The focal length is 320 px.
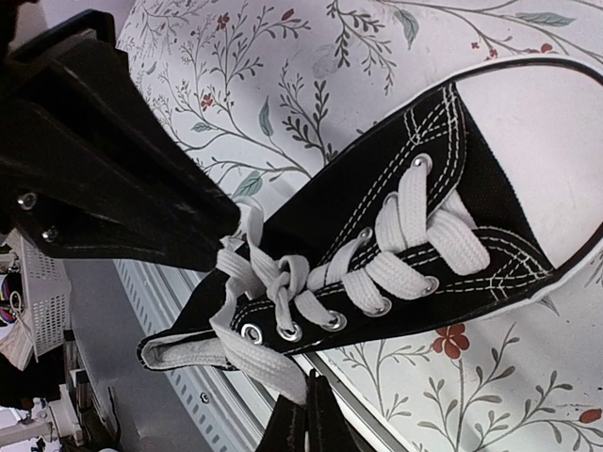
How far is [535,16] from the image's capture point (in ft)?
0.323

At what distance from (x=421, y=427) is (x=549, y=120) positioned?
0.145m

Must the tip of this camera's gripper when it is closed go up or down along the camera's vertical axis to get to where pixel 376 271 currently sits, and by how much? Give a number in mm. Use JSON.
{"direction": "up", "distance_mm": 38}

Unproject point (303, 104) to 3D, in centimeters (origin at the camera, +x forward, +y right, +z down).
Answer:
(18.0, 0.0, -7.0)

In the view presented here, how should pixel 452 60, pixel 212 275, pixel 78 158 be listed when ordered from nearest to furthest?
1. pixel 78 158
2. pixel 452 60
3. pixel 212 275

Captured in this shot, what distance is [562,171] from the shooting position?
0.068 metres

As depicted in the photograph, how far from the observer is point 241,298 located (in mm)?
123

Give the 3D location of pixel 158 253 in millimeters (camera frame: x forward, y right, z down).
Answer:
(93, -45, 9)

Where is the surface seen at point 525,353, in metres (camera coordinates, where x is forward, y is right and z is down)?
(0.105, 0.093, 0.054)

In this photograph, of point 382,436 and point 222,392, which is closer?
point 382,436

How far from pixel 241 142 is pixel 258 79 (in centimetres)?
4.6

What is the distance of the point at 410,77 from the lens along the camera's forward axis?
0.140 m

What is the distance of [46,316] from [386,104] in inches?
29.22

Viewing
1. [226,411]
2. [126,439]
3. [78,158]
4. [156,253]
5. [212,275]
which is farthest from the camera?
[126,439]

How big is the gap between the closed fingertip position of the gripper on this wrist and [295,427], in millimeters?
29

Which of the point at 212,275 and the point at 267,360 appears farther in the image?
the point at 212,275

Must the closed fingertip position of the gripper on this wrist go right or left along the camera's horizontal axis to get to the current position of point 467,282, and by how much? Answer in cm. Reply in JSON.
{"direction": "right", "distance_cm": 5.2}

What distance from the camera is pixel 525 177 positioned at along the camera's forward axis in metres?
0.075

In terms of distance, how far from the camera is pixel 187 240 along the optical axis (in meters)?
0.083

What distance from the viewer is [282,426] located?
0.065m

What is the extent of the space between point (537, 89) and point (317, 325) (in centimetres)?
10.5

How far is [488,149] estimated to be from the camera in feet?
0.274

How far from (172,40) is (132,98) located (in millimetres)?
284

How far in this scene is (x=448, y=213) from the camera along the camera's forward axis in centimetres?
8.9

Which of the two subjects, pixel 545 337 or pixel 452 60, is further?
pixel 452 60

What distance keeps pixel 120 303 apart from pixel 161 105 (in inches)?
9.58

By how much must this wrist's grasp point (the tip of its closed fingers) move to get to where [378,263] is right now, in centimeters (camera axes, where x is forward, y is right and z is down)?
(0.3, 2.2, -4.0)
